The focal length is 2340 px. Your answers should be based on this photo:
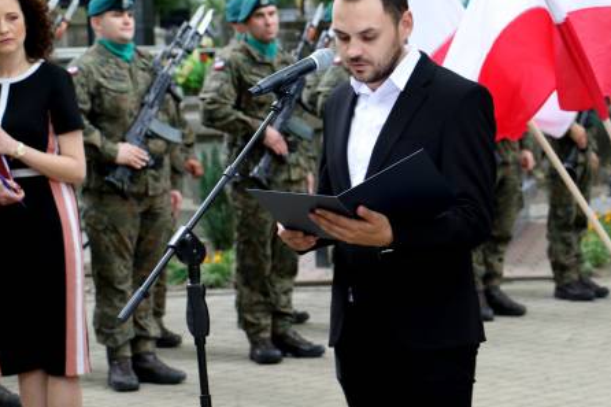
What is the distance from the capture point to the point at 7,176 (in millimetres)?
9064

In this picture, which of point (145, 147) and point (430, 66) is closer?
point (430, 66)

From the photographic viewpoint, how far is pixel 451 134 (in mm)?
6601

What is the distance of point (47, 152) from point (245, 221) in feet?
15.4

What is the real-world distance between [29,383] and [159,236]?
404cm

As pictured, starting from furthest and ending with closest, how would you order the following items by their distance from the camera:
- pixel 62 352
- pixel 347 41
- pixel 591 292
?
pixel 591 292 → pixel 62 352 → pixel 347 41

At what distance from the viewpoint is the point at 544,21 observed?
9393mm

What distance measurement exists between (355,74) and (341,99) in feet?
1.07

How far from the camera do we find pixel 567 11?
8937 millimetres

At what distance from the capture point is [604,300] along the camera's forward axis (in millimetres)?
16449

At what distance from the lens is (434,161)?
21.8 ft

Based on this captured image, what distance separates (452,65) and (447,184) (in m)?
3.13

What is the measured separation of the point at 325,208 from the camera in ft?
21.1

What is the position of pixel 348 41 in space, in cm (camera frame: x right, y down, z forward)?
(12, -46, 663)

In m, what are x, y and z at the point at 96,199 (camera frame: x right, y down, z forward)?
(-1.13, -0.02, 12.72)

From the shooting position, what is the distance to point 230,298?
17004 mm

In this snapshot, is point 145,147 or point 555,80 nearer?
point 555,80

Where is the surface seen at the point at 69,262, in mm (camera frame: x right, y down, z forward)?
(-917, 229, 9105)

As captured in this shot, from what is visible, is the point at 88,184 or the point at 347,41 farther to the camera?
the point at 88,184

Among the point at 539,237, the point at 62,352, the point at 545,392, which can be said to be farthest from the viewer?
the point at 539,237

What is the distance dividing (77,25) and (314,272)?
37.4 feet

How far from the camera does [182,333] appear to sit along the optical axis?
49.6 feet

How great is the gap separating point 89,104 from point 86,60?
239mm
